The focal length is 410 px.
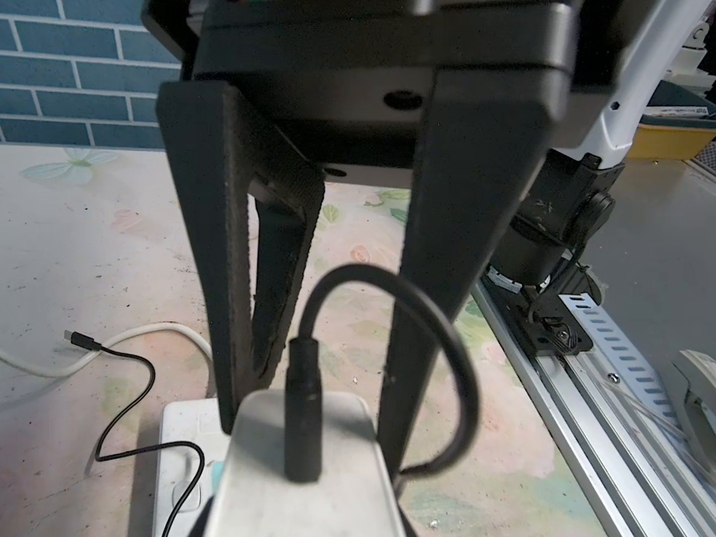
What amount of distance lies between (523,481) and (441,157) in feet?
1.045

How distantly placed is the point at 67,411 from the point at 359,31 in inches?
12.64

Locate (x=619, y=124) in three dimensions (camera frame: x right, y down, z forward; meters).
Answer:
(0.198, -0.104, 0.357)

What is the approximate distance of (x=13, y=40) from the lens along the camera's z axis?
0.474 m

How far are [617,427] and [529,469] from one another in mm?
102

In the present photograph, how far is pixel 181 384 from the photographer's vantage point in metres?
0.311

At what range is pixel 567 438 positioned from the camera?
36.2 centimetres

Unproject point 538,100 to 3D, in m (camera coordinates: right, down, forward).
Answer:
(0.027, -0.024, 0.070)

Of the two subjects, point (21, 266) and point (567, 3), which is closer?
point (567, 3)

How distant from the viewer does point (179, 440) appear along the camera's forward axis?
25.0cm

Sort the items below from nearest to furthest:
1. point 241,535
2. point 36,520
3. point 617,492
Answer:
point 241,535 → point 36,520 → point 617,492

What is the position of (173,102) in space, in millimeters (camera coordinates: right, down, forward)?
(-41, -34, 87)

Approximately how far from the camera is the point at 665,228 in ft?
2.155

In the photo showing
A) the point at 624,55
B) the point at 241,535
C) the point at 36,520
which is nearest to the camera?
the point at 241,535

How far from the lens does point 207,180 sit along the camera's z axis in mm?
88

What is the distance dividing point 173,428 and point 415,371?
22.8 cm

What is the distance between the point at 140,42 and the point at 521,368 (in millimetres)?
582

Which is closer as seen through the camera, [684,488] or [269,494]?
[269,494]

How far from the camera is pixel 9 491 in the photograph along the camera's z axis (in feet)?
0.758

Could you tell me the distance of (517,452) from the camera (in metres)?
0.343

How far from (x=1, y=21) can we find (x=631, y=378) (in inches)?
31.23

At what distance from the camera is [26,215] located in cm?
40.6
